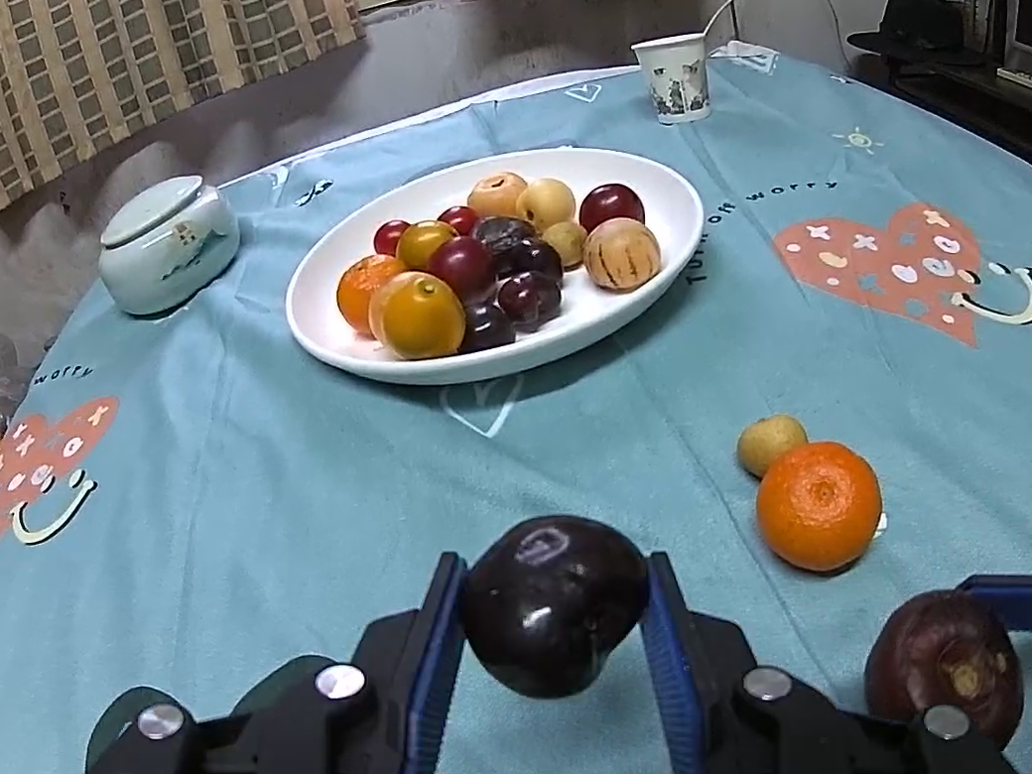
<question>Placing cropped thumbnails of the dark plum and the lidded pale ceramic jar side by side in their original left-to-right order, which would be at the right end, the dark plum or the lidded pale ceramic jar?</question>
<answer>the dark plum</answer>
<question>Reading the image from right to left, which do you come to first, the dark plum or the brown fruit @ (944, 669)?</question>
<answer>the brown fruit</answer>
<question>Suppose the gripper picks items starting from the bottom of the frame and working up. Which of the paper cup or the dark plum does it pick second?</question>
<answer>the paper cup</answer>
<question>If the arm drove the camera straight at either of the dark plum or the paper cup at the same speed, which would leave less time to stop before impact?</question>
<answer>the dark plum</answer>
